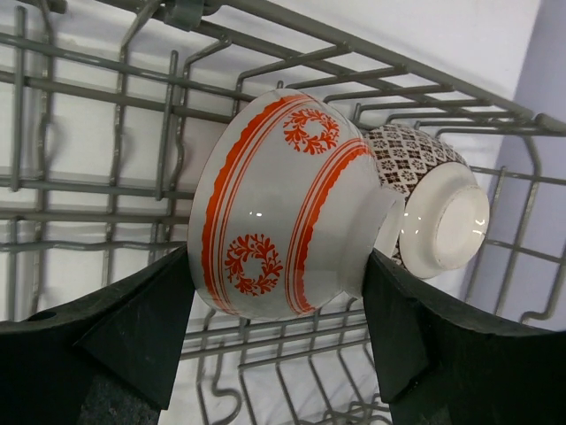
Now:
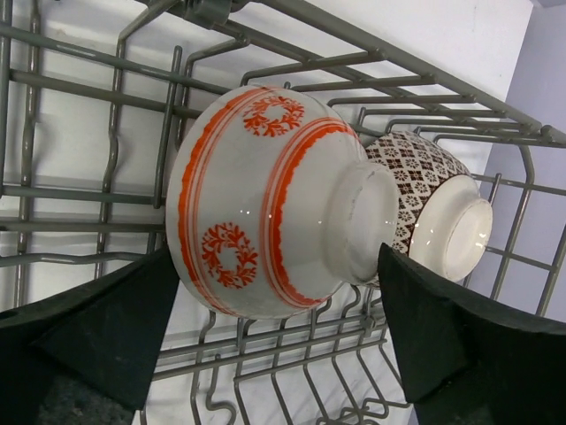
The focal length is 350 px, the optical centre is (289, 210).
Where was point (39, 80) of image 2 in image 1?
[52, 85]
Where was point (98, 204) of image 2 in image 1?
[106, 197]
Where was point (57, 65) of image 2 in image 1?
[67, 72]
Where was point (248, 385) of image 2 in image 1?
[253, 374]
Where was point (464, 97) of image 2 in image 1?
[444, 86]
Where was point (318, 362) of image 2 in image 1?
[324, 354]
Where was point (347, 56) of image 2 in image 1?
[323, 50]
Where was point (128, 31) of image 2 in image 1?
[127, 38]
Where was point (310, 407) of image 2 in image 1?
[317, 400]
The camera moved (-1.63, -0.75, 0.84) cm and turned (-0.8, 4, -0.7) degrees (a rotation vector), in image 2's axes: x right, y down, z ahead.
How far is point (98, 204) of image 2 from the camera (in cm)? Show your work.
Match in image 1: (106, 197)
Lens distortion: small
Without the rotation = (106, 197) rotated by (0.8, -4, 0.7) degrees = (74, 189)
Parallax in x = 74 - 98 = -24 px
Pixels from centre = 74 - 289 = -215 px
Depth = (focal length · move right - pixels from centre · move ahead) / parallax = (350 · (-1.63) - (-215) · 0.84) / (-24) = (-570.5 - (-180.6)) / (-24) = -389.9 / (-24) = 16.2 cm
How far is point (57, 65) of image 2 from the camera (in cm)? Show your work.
Match in image 1: (67, 72)
Lens distortion: small
Without the rotation = (67, 72) rotated by (0.8, -4, 0.7) degrees = (31, 56)
Parallax in x = 31 - 57 = -26 px
Pixels from centre = 31 - 289 = -258 px
Depth = (focal length · move right - pixels from centre · move ahead) / parallax = (350 · (-1.63) - (-258) · 0.84) / (-26) = (-570.5 - (-216.72)) / (-26) = -353.78 / (-26) = 13.6 cm
